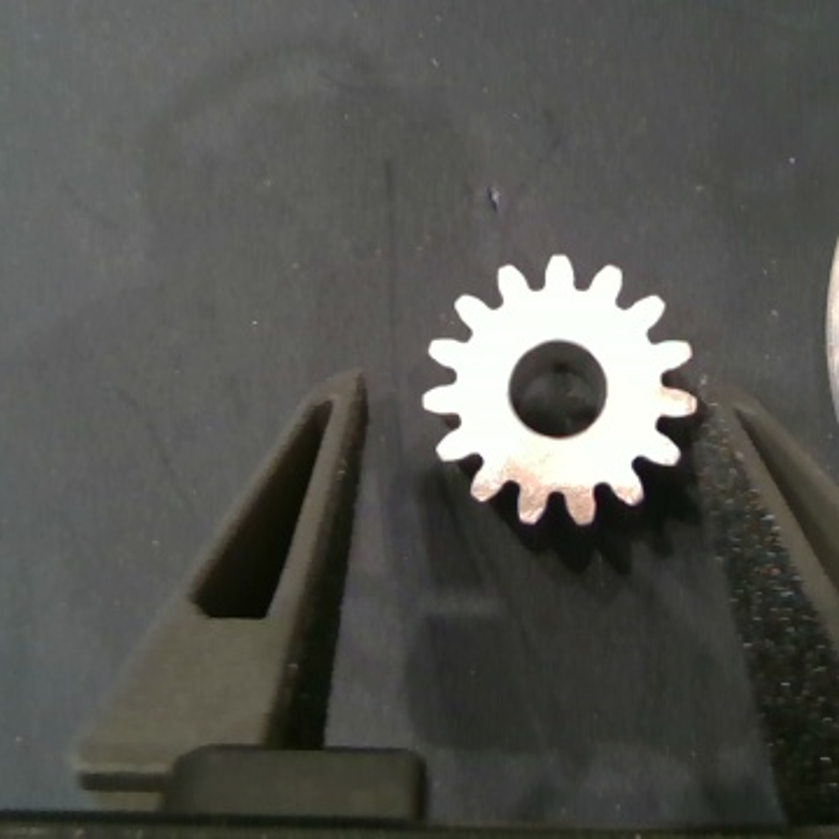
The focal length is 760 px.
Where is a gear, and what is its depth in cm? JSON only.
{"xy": [560, 322], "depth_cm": 11.5}
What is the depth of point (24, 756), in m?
0.145
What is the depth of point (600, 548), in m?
0.139
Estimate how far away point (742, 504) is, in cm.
9.9
